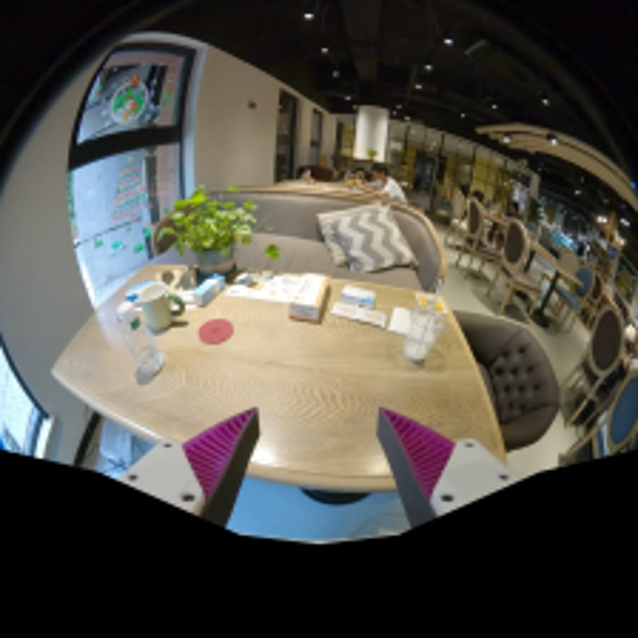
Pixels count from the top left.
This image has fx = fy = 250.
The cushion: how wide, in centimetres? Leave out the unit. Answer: 44.4
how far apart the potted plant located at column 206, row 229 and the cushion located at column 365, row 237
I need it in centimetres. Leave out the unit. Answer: 94.0
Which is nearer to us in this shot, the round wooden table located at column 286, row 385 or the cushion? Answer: round wooden table
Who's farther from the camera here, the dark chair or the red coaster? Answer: dark chair
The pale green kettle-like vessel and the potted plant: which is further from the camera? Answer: potted plant
